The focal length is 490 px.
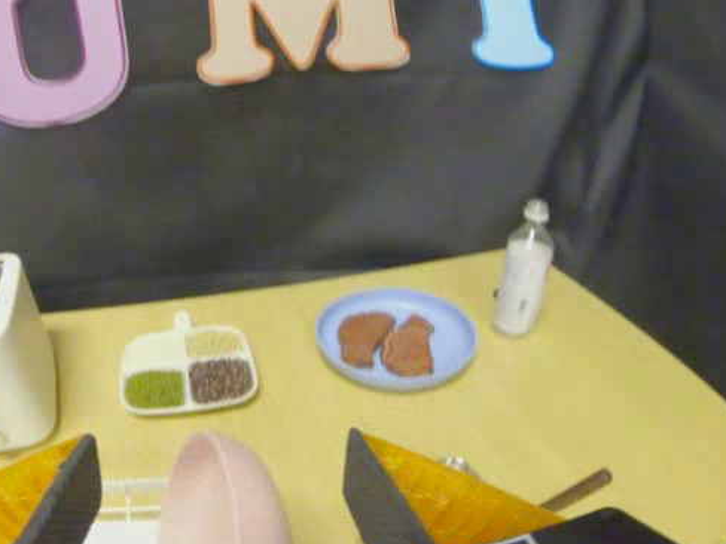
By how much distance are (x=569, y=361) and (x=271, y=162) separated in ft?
1.932

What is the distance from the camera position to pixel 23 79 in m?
0.548

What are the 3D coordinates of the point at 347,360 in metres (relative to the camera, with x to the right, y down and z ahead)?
(-0.016, 0.125, 0.595)

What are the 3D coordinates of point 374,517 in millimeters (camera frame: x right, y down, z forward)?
(7, 74, 114)

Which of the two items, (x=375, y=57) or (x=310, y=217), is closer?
(x=375, y=57)

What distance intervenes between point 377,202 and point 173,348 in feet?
1.587

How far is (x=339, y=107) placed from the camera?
0.785 meters

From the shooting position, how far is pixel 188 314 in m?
0.700

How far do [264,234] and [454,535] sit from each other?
2.629 ft

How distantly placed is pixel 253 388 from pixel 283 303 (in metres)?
0.235

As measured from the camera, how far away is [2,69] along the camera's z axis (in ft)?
1.712

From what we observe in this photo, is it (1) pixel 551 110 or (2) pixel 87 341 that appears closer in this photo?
(2) pixel 87 341

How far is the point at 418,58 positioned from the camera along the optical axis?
0.788 m

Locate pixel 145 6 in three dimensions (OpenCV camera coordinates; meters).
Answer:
(-0.300, -0.467, 0.579)

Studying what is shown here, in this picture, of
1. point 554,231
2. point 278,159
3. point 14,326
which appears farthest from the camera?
point 554,231

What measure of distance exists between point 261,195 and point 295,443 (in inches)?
19.75

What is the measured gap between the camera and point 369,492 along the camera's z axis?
0.396 feet

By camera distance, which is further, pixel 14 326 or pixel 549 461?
pixel 549 461

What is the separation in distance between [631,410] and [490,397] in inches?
7.87

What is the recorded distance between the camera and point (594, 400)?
551mm

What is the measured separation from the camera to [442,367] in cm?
59.8

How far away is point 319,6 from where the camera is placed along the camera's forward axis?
0.682 meters

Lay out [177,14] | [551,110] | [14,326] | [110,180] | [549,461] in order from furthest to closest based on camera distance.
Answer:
[551,110] > [110,180] > [177,14] > [549,461] > [14,326]
